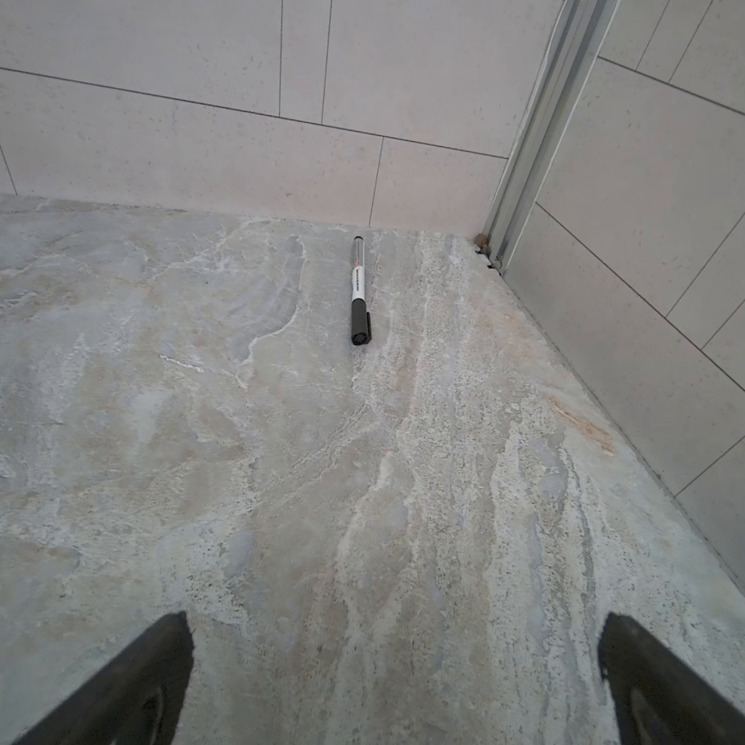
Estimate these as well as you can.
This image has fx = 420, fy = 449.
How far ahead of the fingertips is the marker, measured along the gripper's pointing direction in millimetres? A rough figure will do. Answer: approximately 232 millimeters
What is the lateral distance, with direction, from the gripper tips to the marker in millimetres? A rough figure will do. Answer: 22 millimeters to the left
